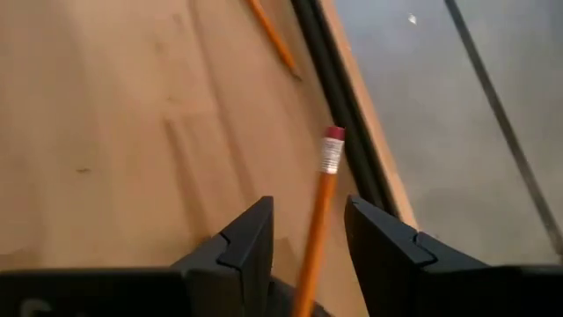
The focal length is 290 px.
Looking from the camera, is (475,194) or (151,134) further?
(475,194)

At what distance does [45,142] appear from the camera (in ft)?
0.678

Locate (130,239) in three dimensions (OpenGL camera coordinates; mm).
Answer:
(-114, -58, -207)

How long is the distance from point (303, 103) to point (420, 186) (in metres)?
1.131

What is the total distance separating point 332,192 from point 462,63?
1.538 metres

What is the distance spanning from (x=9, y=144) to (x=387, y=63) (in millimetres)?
1377

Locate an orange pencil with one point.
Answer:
[320,207]

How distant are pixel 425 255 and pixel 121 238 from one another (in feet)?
0.689

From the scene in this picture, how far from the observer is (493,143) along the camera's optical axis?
4.485 feet

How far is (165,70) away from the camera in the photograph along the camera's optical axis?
0.778 feet

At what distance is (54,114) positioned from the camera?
211mm

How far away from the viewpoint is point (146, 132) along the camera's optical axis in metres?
0.224

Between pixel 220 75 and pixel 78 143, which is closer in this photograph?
pixel 78 143

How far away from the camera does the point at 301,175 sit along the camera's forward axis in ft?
0.804

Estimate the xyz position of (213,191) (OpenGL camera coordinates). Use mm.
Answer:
(-58, -26, -227)

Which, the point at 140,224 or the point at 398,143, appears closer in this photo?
the point at 140,224

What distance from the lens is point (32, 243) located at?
0.193m

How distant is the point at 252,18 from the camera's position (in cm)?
26.5
